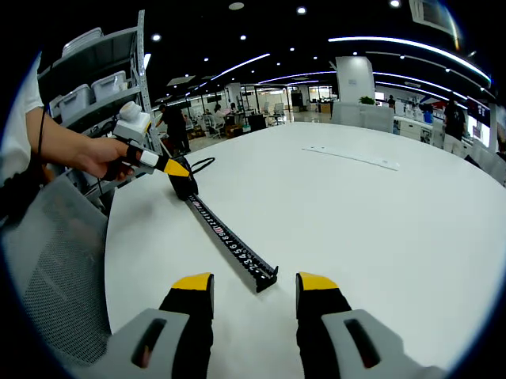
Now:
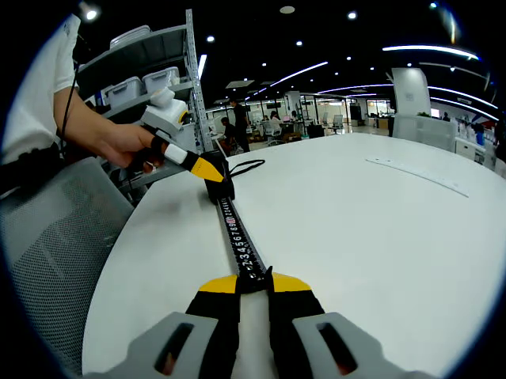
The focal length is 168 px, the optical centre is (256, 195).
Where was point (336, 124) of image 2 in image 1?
[277, 112]
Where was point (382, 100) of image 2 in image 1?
[325, 86]
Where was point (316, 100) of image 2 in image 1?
[257, 90]
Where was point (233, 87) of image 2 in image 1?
[174, 84]
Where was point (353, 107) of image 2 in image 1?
[294, 94]
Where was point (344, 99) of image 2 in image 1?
[285, 87]
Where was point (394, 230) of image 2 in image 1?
[326, 199]
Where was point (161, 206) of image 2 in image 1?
[134, 210]
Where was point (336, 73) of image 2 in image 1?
[278, 64]
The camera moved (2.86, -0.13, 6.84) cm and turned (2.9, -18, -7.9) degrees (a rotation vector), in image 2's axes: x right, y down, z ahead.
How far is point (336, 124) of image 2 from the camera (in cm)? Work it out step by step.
Same point in image 1: (277, 112)
Lens distortion: too large to triangulate
Depth by eye ≈ 484.5 cm
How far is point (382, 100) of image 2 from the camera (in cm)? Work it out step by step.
Same point in image 1: (325, 86)
Lens distortion: too large to triangulate
Depth by eye ≈ 428.2 cm
